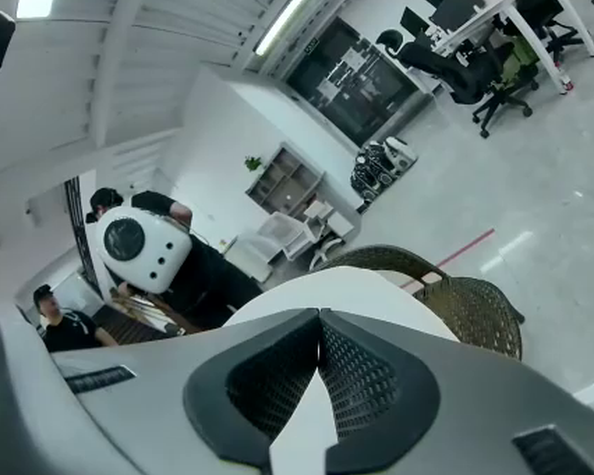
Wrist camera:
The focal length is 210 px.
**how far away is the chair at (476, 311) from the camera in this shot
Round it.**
about 0.3 meters

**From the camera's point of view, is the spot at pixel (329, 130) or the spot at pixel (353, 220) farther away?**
the spot at pixel (329, 130)

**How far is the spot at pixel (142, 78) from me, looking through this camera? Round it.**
about 1.5 meters

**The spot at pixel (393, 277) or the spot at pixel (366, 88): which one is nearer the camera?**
the spot at pixel (393, 277)

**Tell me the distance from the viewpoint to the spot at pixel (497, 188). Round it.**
about 0.8 meters

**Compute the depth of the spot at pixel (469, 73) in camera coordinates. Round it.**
about 0.8 meters

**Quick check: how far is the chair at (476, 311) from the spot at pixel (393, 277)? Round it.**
about 0.8 meters

